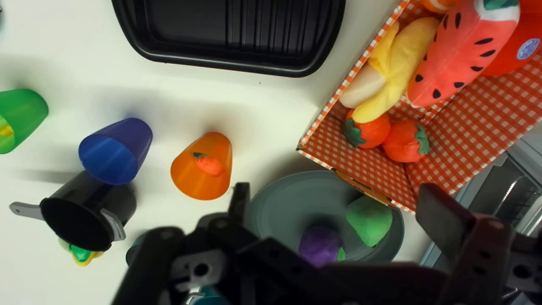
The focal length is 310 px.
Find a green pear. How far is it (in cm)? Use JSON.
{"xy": [370, 220], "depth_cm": 42.9}
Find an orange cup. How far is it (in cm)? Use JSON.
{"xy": [198, 186], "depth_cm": 43.1}
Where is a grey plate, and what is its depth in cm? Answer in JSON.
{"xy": [277, 203], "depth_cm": 49.9}
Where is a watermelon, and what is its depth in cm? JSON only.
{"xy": [463, 52], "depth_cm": 25.5}
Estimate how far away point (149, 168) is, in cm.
49.9
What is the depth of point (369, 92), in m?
0.334
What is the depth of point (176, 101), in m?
0.432
